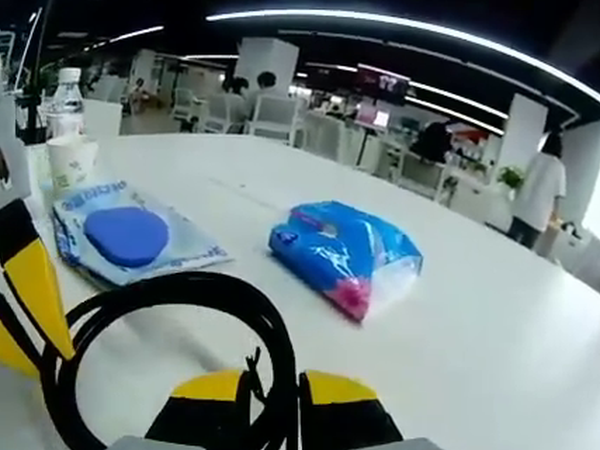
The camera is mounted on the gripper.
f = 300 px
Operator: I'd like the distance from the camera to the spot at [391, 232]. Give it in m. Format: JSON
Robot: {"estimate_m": 0.275}
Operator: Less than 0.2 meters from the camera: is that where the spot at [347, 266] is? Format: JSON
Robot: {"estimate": false}
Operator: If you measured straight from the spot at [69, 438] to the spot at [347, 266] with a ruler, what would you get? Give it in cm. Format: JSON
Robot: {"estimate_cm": 24.1}
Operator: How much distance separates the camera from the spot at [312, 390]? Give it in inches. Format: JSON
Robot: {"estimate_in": 3.7}
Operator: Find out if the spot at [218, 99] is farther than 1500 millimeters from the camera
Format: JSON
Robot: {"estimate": true}
